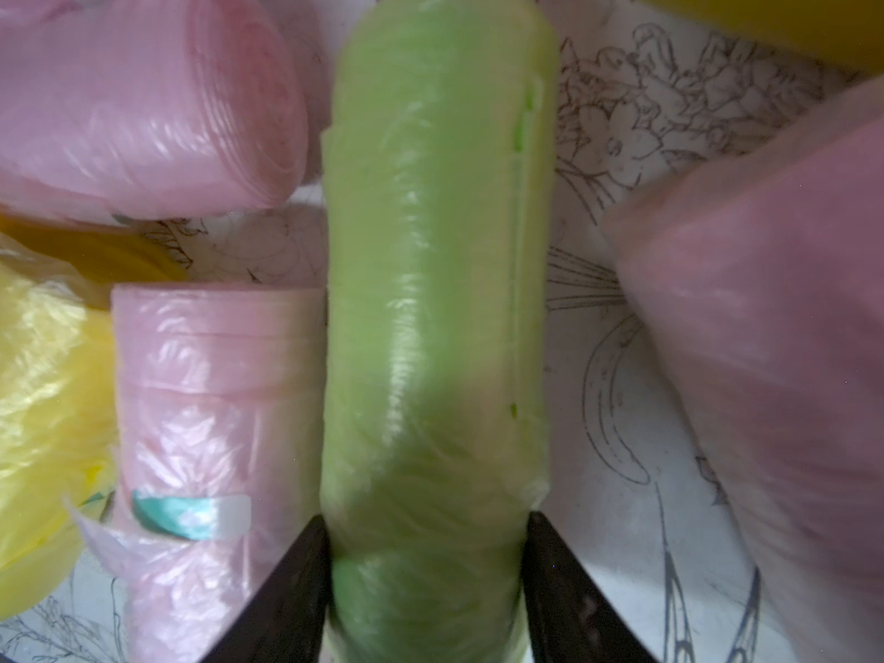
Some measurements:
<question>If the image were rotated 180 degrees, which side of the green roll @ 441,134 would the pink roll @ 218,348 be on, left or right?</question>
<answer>right</answer>
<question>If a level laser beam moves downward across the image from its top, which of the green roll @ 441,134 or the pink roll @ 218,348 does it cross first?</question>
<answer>the green roll</answer>
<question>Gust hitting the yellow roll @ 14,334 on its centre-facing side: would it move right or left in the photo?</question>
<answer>left</answer>
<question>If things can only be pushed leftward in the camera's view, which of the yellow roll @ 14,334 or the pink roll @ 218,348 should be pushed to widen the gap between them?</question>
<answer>the yellow roll</answer>
